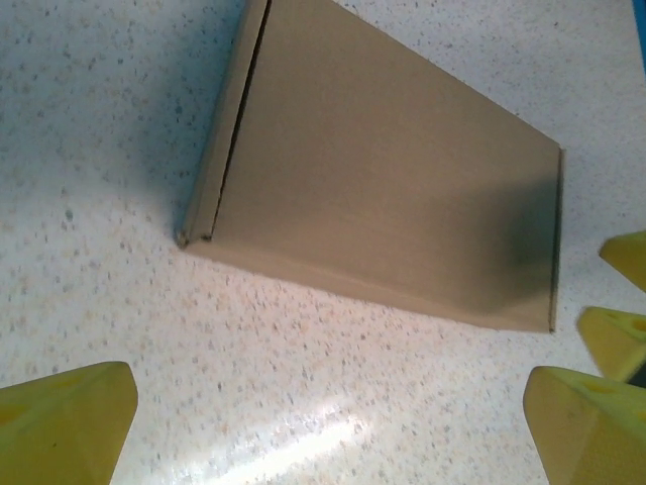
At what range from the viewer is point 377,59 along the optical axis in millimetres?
243

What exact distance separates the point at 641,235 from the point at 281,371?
0.876 feet

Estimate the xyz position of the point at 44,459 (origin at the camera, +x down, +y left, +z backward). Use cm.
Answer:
(3.7, 4.7, -6.6)

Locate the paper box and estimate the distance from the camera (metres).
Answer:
(394, 182), 0.241 metres

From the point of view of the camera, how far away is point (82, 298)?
0.658 feet

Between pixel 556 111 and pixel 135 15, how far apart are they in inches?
16.53

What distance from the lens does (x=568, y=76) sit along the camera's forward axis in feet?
1.475

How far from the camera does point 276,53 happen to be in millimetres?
210

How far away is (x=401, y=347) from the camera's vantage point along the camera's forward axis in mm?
295

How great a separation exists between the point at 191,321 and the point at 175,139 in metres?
0.107

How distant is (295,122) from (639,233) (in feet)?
0.838

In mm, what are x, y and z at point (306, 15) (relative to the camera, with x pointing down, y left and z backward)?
(-128, 9, -221)

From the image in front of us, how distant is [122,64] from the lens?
22.1 cm

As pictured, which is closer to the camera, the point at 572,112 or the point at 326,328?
the point at 326,328

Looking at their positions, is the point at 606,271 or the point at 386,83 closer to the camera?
the point at 386,83

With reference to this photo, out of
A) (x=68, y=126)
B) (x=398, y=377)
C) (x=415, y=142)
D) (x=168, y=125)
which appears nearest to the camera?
(x=68, y=126)

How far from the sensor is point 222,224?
18.8cm

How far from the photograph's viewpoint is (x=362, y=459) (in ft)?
0.886
